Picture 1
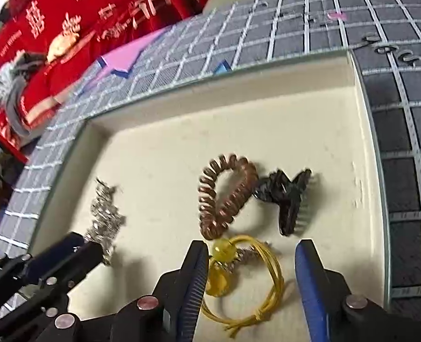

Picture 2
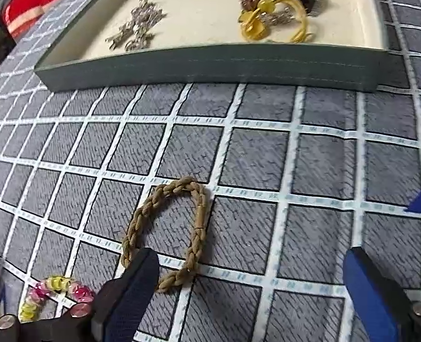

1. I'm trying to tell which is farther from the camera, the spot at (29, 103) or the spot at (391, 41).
The spot at (29, 103).
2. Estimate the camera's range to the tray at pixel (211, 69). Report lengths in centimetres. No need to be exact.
About 18 cm.
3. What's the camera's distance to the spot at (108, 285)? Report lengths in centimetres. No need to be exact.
About 9 cm.
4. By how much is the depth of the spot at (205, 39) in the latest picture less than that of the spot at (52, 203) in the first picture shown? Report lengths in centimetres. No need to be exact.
5 cm.
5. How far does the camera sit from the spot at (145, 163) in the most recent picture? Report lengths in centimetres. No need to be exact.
About 17 cm.
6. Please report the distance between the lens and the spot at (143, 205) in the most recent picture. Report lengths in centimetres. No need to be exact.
About 16 cm.
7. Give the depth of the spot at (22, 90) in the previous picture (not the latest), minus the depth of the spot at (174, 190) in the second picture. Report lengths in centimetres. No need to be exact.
132 cm.
